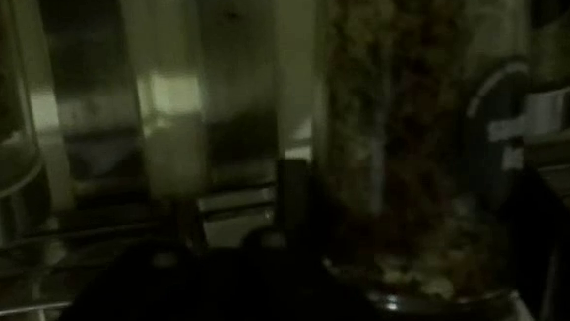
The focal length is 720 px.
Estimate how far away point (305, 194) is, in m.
0.145
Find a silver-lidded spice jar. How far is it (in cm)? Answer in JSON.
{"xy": [423, 23], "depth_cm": 13.9}
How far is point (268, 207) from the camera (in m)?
0.249
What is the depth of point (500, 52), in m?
0.140
